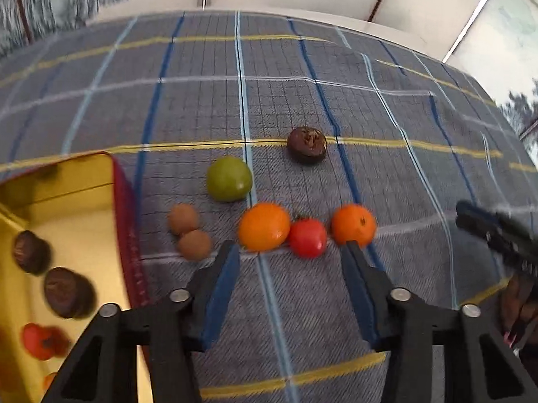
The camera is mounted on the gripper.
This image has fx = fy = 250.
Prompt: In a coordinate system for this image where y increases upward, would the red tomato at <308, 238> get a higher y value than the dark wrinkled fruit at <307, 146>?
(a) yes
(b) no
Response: b

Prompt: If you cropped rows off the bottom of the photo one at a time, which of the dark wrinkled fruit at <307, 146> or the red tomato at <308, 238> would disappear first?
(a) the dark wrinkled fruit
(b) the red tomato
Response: b

